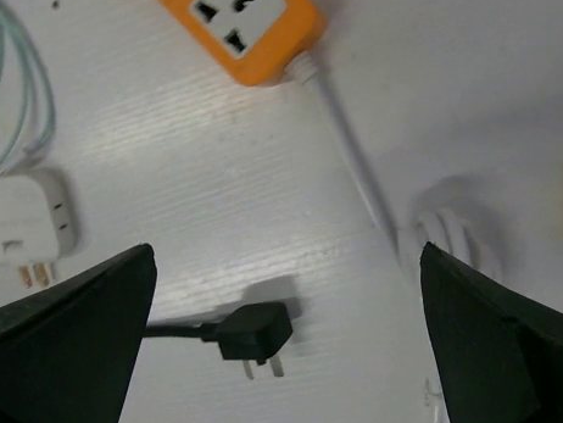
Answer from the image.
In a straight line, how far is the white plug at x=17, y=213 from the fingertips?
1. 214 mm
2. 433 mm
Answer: 1. 214 mm
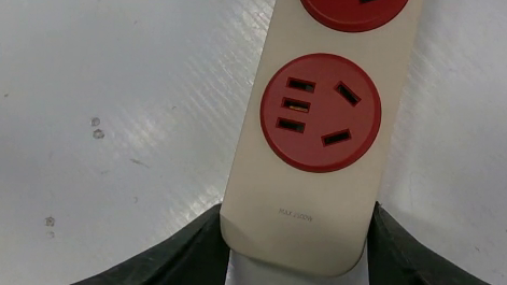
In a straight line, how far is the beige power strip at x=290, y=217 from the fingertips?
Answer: 20 mm
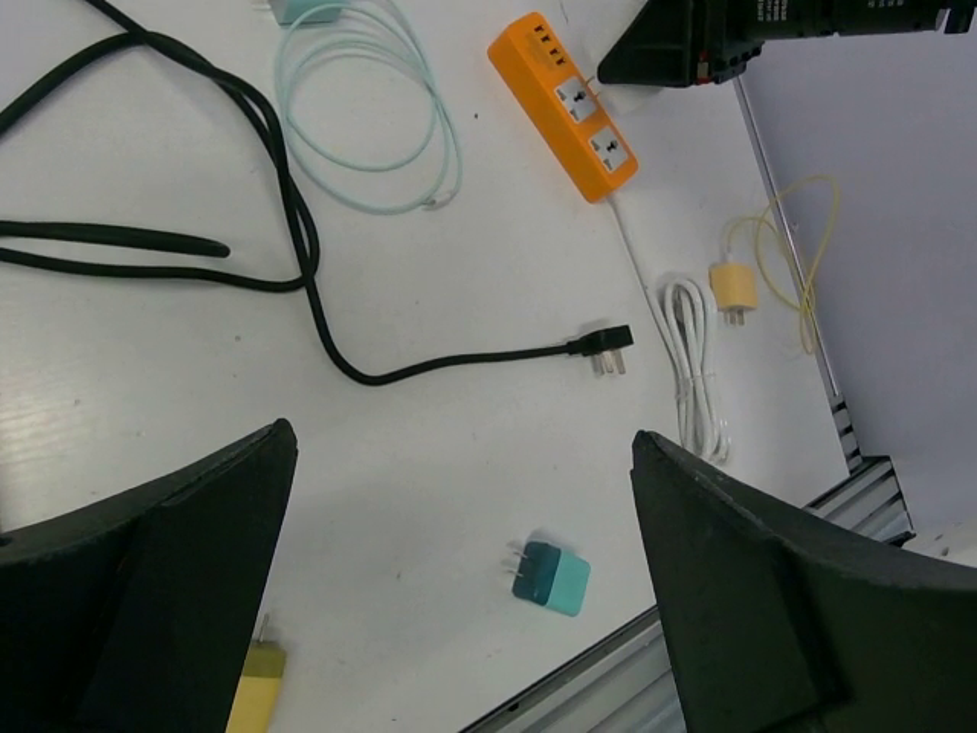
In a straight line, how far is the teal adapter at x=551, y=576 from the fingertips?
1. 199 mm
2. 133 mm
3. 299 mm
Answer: 3. 299 mm
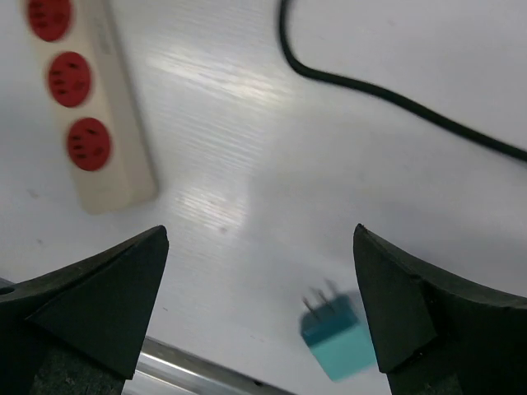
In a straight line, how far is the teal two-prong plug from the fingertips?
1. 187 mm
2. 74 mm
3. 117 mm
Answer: 3. 117 mm
